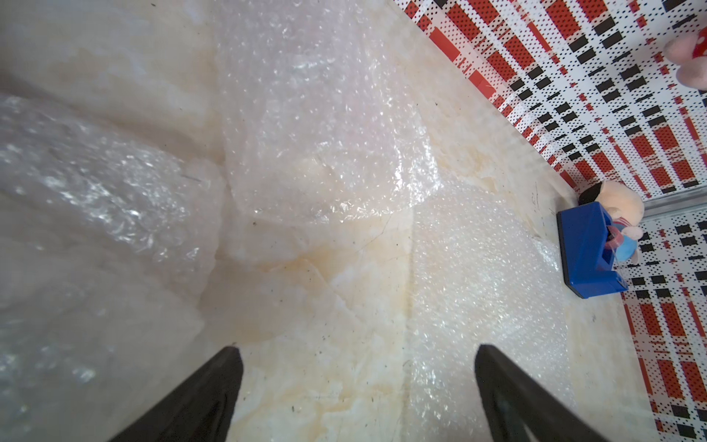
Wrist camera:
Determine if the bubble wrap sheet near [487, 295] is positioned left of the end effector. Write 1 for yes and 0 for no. 0
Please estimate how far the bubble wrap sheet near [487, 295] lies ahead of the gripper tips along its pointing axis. 6.2 inches
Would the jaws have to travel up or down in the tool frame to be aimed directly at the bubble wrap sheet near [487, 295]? down
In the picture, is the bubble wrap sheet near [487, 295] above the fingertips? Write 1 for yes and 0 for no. 1
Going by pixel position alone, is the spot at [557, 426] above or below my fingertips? below
